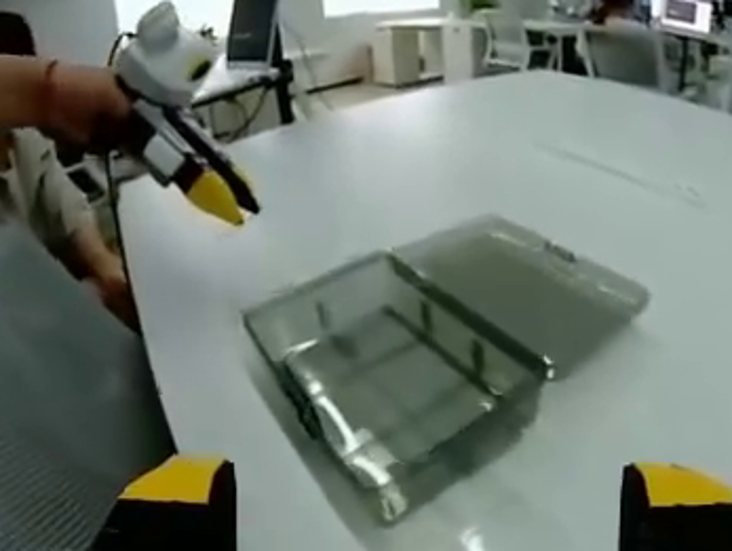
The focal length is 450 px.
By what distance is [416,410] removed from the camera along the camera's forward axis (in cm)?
25.9

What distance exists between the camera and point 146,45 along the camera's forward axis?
29.3 cm

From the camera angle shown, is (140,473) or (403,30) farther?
(403,30)

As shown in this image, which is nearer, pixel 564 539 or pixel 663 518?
pixel 663 518

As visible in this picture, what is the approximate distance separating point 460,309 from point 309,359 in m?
0.11

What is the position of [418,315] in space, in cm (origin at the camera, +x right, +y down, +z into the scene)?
(3.7, 2.8, 31.2)

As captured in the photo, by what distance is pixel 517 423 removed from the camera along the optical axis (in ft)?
0.78

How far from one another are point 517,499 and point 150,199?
66.2 cm

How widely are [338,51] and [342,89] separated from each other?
1.550 ft

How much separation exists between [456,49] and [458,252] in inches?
155.92

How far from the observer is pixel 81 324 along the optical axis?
29.7cm

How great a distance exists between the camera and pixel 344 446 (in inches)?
9.63

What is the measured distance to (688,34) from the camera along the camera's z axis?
180.4cm

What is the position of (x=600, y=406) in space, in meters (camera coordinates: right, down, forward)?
(0.139, 0.080, 0.234)

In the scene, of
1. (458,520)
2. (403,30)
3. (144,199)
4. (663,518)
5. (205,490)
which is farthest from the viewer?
(403,30)

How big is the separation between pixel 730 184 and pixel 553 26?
3.23m

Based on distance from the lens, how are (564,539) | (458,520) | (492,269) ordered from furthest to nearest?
(492,269) > (458,520) > (564,539)

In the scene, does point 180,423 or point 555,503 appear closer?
point 555,503

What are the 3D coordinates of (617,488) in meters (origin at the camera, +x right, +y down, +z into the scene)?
(0.127, 0.114, 0.188)

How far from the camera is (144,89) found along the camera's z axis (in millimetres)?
307

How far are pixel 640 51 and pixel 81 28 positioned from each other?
190.19 inches

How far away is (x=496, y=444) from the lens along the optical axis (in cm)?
22.8

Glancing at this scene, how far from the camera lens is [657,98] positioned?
868 mm
